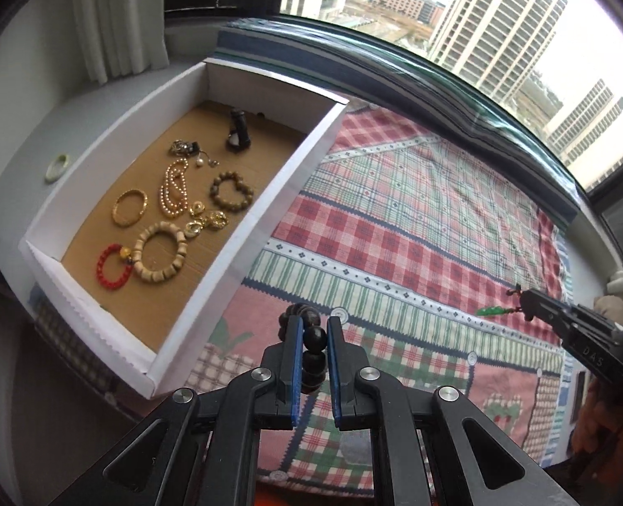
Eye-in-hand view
Compare the depth of the surface at (x=109, y=278) and the surface at (x=123, y=92). Which is farther?
Answer:
The surface at (x=123, y=92)
Compare the depth of the surface at (x=96, y=311) and the surface at (x=440, y=236). Which is farther?
Answer:
The surface at (x=440, y=236)
Compare the depth of the surface at (x=221, y=67) and the surface at (x=525, y=179). Which is farther?
Answer:
The surface at (x=525, y=179)
From the camera, how far is the surface at (x=244, y=182)?
Answer:
370 millimetres
Tell me the distance between the surface at (x=244, y=182) and the surface at (x=109, y=278).
Answer:
250 millimetres
